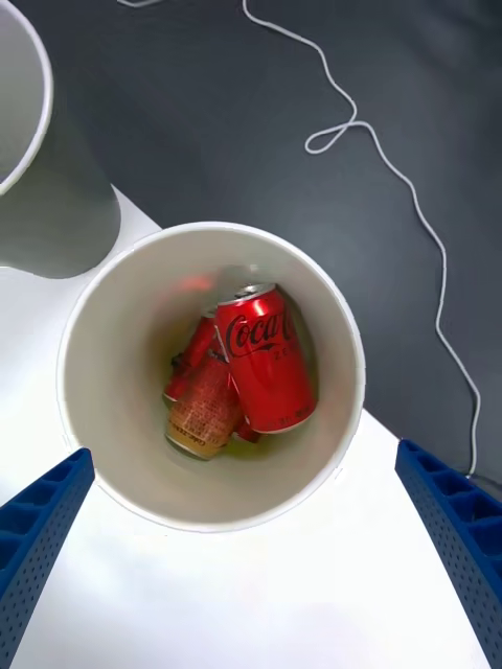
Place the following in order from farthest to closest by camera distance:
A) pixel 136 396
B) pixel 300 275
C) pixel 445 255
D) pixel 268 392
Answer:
1. pixel 445 255
2. pixel 136 396
3. pixel 268 392
4. pixel 300 275

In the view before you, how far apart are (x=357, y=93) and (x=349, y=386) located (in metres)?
1.366

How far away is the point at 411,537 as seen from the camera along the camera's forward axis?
1.528 feet

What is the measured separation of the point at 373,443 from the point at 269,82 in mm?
1302

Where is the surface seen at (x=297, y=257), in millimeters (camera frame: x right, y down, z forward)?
(35, -55, 283)

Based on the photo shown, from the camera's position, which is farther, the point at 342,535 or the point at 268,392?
the point at 342,535

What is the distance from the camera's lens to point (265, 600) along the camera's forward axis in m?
0.467

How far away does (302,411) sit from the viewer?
0.348m

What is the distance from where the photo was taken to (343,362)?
0.297m

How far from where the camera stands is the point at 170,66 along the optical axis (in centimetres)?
136.2

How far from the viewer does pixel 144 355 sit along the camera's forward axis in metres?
0.417

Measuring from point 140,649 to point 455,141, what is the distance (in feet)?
4.947

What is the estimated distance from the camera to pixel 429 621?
1.486 ft

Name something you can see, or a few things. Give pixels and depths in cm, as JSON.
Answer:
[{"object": "green bin", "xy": [115, 439], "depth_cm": 31.7}, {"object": "can", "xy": [266, 361], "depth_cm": 33.2}, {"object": "gray bin", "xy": [56, 218], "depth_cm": 38.7}]

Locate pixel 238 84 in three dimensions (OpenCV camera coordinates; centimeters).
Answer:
(-2.5, -84.0, 134.7)

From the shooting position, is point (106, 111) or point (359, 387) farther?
point (106, 111)

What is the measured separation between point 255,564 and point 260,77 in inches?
56.23

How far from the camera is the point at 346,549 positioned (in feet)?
1.538
